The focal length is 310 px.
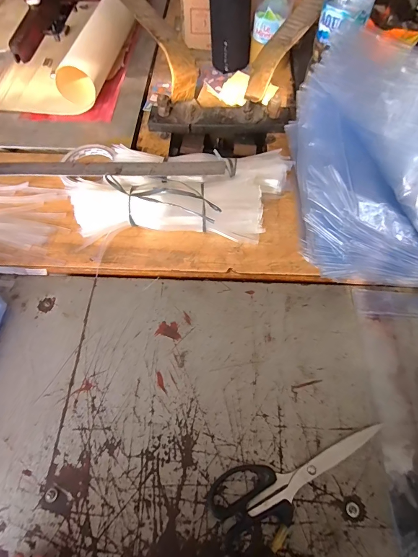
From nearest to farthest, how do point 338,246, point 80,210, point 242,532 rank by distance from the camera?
1. point 242,532
2. point 338,246
3. point 80,210

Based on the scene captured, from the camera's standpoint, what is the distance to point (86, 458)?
32.5 centimetres

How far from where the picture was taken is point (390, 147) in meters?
0.36

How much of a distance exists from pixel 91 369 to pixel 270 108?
1.619 ft

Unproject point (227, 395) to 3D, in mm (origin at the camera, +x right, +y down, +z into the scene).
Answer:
(21, 133, 354)

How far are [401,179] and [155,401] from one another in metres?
0.38

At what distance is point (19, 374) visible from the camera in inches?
14.45

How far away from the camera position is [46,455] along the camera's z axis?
1.071 feet

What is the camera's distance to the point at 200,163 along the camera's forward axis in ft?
1.44

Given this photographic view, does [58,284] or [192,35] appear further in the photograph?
[192,35]

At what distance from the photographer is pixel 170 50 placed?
0.50m

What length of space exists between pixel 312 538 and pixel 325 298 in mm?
255

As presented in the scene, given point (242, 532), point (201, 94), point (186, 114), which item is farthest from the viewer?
point (201, 94)

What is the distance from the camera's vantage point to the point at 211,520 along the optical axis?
0.30m

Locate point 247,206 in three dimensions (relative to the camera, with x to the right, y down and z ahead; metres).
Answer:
(0.053, -0.098, 0.428)

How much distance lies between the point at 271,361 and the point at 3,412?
310 mm

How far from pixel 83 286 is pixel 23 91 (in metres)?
0.45

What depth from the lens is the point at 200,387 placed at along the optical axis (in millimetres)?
360

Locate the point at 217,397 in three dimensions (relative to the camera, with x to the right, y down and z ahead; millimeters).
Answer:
(10, 135, 354)

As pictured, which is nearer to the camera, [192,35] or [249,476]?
[249,476]

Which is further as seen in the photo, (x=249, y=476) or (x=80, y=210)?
(x=80, y=210)

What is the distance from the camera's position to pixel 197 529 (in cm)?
29.7

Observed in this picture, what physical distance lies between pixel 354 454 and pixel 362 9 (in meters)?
0.55
